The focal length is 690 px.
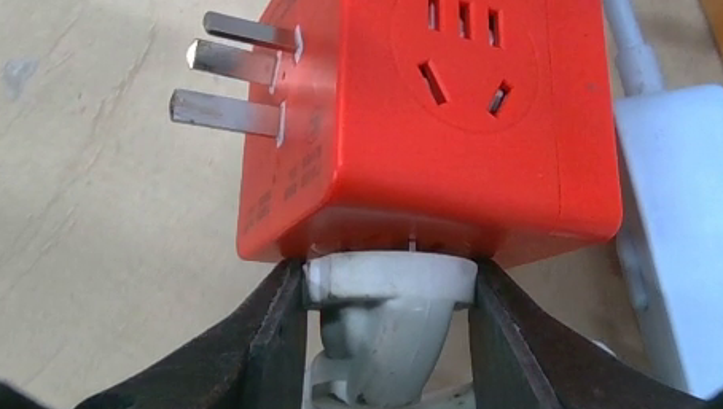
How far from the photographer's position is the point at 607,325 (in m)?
0.182

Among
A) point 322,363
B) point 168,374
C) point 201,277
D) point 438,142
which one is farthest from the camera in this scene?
point 201,277

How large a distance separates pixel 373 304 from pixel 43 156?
0.604 feet

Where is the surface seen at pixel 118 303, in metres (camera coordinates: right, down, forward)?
(-0.079, 0.032, 0.233)

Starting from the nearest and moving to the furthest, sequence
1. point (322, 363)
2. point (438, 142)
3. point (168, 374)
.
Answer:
1. point (168, 374)
2. point (438, 142)
3. point (322, 363)

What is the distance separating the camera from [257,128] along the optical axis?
13.4 cm

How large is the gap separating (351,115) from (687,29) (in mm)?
134

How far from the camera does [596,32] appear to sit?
131 mm

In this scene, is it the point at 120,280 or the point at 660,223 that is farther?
the point at 120,280

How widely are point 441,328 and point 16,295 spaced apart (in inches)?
7.10

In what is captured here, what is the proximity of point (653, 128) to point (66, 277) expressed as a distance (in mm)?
195

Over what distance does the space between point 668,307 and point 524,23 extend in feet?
0.229

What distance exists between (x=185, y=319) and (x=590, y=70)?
5.92 inches

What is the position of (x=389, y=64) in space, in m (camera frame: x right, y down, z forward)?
(0.005, -0.023, 0.113)

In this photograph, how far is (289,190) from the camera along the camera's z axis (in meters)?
0.124

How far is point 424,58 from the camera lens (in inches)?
4.53

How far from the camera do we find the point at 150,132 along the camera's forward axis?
0.811 feet

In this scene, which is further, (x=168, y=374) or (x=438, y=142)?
(x=438, y=142)

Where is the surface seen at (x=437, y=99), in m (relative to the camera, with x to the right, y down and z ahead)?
(0.013, -0.018, 0.117)

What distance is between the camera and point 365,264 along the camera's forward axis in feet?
0.413

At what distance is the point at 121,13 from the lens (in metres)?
0.267

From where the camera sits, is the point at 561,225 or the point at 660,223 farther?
the point at 660,223

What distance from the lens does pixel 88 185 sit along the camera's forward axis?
0.821 feet
